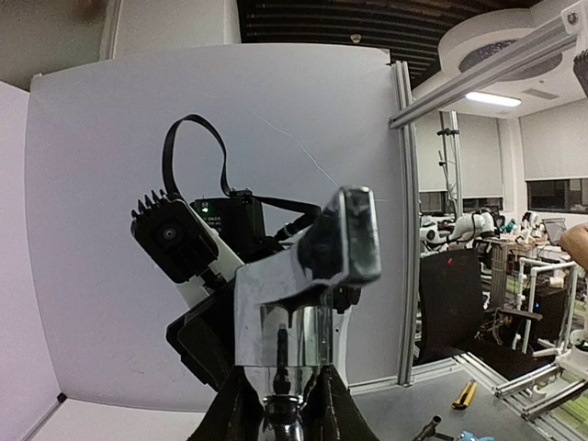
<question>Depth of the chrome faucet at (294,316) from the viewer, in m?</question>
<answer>I'd say 0.074 m.</answer>
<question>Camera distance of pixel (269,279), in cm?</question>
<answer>I'd say 7.6 cm.</answer>
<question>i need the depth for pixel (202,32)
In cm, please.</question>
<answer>It's roughly 121.8 cm from the lens.</answer>
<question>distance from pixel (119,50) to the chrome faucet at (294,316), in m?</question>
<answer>Around 1.552 m.</answer>
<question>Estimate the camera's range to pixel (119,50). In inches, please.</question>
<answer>46.1 in, roughly.</answer>
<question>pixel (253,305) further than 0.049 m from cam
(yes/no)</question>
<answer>Yes</answer>
